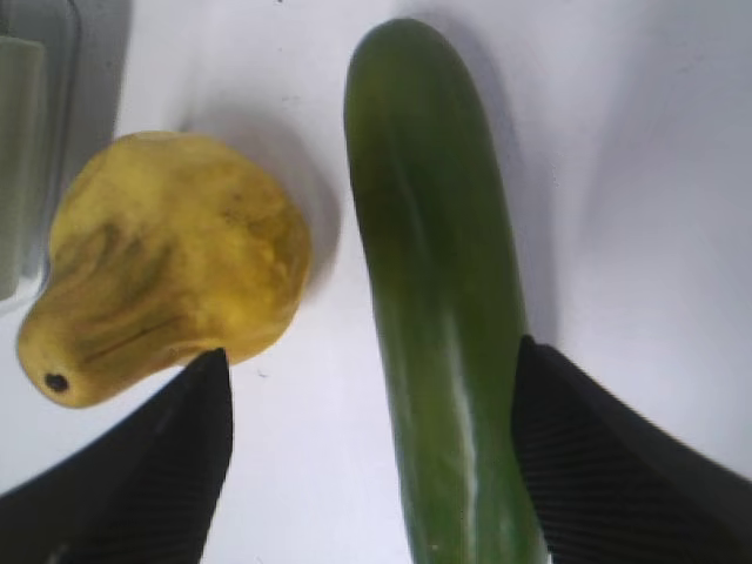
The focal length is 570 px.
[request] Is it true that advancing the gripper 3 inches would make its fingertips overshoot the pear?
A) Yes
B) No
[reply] A)
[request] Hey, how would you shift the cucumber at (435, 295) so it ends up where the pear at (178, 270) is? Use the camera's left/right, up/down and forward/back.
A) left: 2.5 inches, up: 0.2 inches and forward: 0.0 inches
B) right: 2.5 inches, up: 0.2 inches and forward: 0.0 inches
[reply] A)
